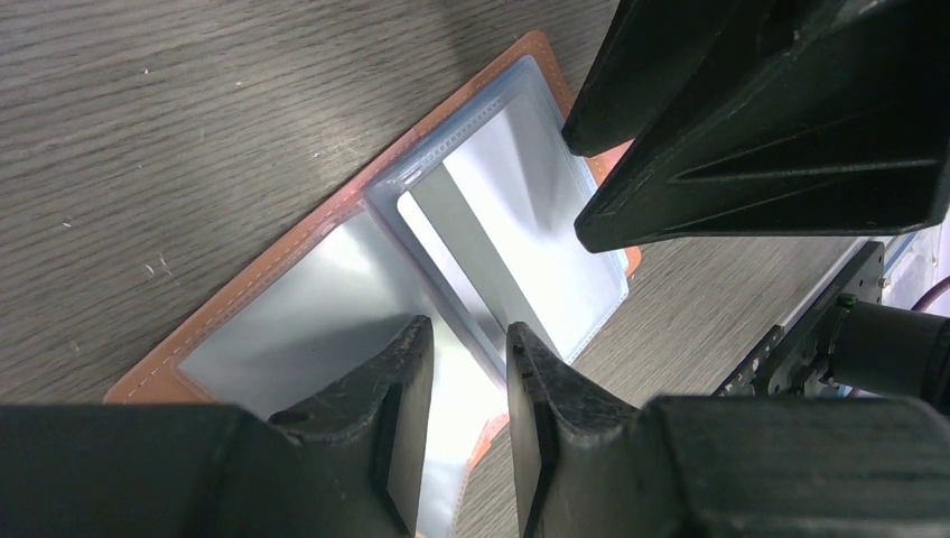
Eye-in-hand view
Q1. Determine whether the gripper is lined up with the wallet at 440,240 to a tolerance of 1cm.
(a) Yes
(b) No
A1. b

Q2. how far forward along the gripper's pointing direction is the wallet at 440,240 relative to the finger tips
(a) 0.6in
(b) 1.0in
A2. a

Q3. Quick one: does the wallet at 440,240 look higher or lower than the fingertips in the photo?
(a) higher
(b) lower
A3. a

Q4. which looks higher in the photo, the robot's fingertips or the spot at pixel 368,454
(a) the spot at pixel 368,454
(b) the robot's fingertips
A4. b

